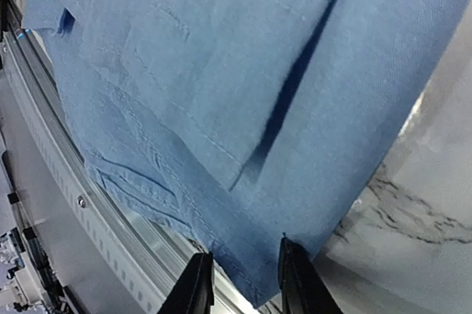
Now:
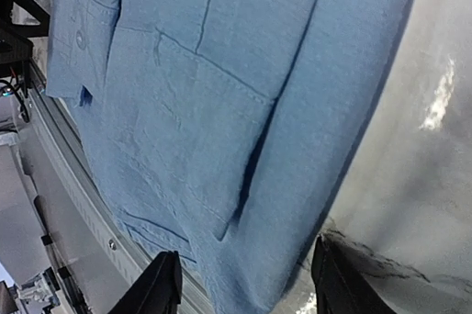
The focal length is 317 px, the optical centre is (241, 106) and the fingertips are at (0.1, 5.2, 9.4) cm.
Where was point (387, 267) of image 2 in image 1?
[446, 229]
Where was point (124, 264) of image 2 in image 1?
[93, 225]
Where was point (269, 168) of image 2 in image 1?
[321, 85]
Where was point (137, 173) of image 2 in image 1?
[118, 108]
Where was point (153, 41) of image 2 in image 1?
out of view
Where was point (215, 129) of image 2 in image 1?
[243, 33]
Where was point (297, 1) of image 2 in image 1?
out of view
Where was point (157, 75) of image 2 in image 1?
out of view
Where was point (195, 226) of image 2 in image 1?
[191, 175]
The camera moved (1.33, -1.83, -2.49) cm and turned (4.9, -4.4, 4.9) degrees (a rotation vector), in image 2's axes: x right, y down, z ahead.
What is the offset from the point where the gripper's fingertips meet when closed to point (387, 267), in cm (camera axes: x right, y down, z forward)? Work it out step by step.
In image 1: (446, 229)
Lens distortion: too large to triangulate
Estimated depth ≈ 8.0 cm
Right of the camera ≈ 4.4 cm
Down from the camera ≈ 4.9 cm
Offset = (right, down, depth) - fingertips = (4.4, 4.9, 8.0) - (0.1, 5.2, 9.4) = (4.3, -0.3, -1.4) cm
Between the fingers? maybe
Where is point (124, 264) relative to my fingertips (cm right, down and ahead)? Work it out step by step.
In image 1: (93, 225)
Lens distortion: too large to triangulate
Estimated depth ≈ 24.1 cm
Right of the camera ≈ -10.2 cm
Down from the camera ≈ 13.9 cm
Offset = (right, down, depth) - fingertips = (-10.2, 13.9, 24.1) - (0.1, 5.2, 9.4) = (-10.3, 8.7, 14.7) cm
Between the fingers? no
